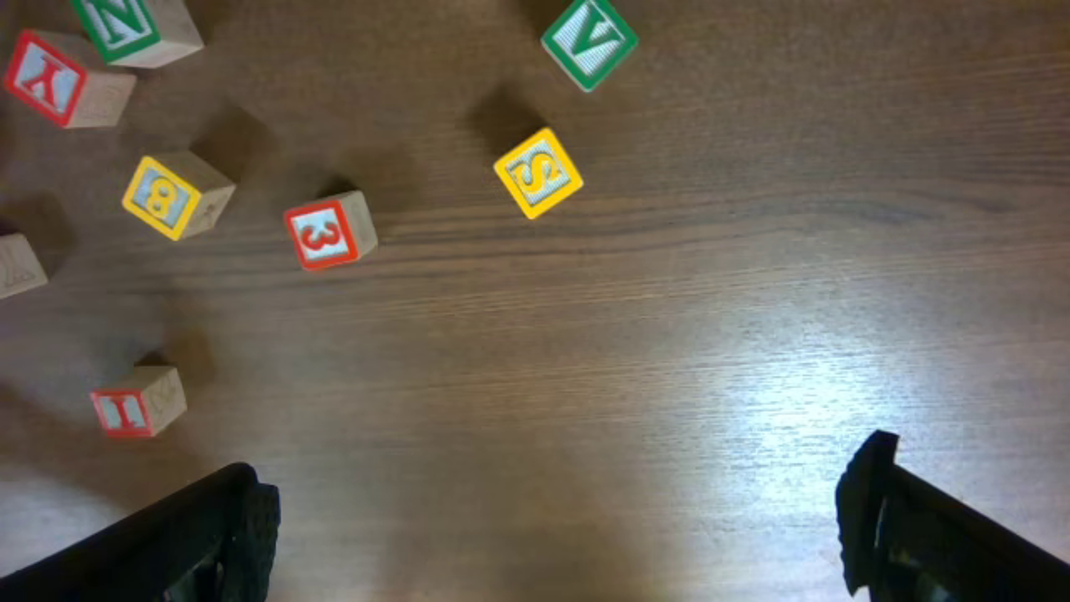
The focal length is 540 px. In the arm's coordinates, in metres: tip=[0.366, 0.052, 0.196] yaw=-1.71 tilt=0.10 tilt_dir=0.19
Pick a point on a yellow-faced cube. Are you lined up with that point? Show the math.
Yellow-faced cube: pixel (537, 169)
Going straight down, the gripper lands at: (545, 241)
Error right in the image ≈ -0.004 m
Error up in the image ≈ 0.041 m
Image right, in the arm's axes = (cos(yaw), sin(yaw)) = (cos(-1.71), sin(-1.71)) = (-0.139, -0.990)
Image up, in the arm's axes = (-sin(yaw), cos(yaw)) = (0.990, -0.139)
Move = error right × image right + error up × image up = -0.004 × (-0.139, -0.990) + 0.041 × (0.990, -0.139) = (0.041, -0.002) m
Target = tip + move = (0.366, 0.052) + (0.041, -0.002) = (0.407, 0.050) m
Length of the move = √(0.041² + (-0.002)²) = 0.041 m
Lined up (within 0.02 m)? 0.041 ≥ 0.02, so no
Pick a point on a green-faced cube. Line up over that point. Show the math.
Green-faced cube: pixel (142, 30)
Going straight down, the gripper lands at: (545, 241)
Error right in the image ≈ -0.173 m
Error up in the image ≈ 0.099 m
Image right, in the arm's axes = (cos(yaw), sin(yaw)) = (cos(-1.71), sin(-1.71)) = (-0.139, -0.990)
Image up, in the arm's axes = (-sin(yaw), cos(yaw)) = (0.990, -0.139)
Move = error right × image right + error up × image up = -0.173 × (-0.139, -0.990) + 0.099 × (0.990, -0.139) = (0.122, 0.158) m
Target = tip + move = (0.366, 0.052) + (0.122, 0.158) = (0.488, 0.210) m
Length of the move = √(0.122² + 0.158²) = 0.200 m
Lined up before moving (within 0.02 m)? 0.200 ≥ 0.02, so no
